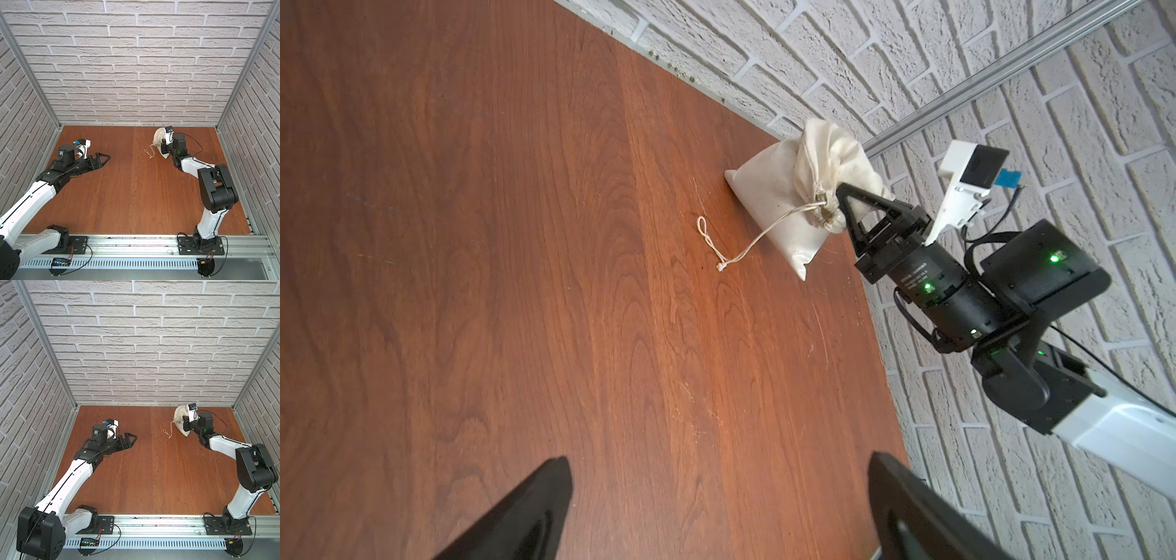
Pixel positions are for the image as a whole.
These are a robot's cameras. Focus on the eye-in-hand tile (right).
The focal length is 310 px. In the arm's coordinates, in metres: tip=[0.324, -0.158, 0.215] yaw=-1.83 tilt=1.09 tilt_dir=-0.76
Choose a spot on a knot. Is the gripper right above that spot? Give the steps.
Knot: at (720, 265)
Where the gripper would land: (539, 452)
Offset right in the image: about 0.175 m
Offset up in the image: about 0.205 m
Image right, in the arm's axes = (cos(yaw), sin(yaw)) = (cos(-1.83), sin(-1.83)) = (-0.256, -0.967)
Image up, in the arm's axes = (-sin(yaw), cos(yaw)) = (0.967, -0.256)
Move = offset right * image right + offset up * image up = 0.175 * (-0.256, -0.967) + 0.205 * (0.967, -0.256) = (0.153, -0.222) m
Goal = tip + move = (0.324, -0.158) + (0.153, -0.222) = (0.477, -0.380) m
Length of the move = sqrt(0.153^2 + (-0.222)^2) = 0.270 m
Lined up (within 0.02 m)? 0.270 >= 0.02, so no
